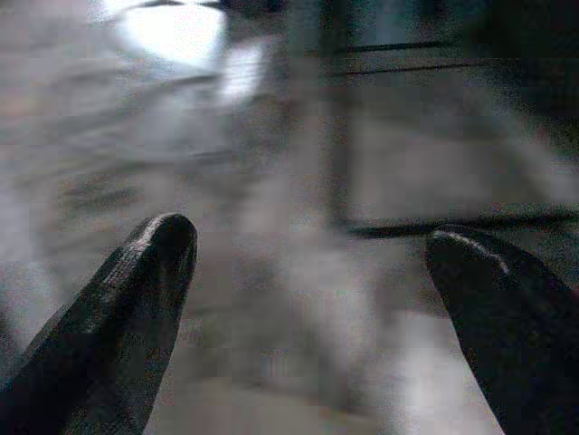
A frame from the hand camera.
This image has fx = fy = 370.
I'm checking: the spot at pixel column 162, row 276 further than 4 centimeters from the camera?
yes
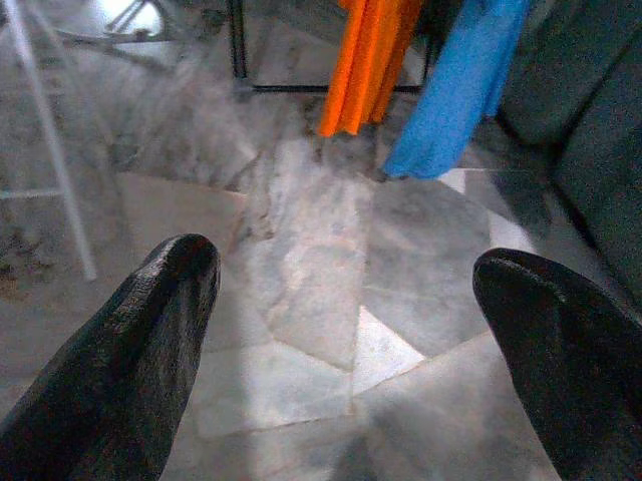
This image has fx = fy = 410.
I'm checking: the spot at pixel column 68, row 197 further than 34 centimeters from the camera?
yes
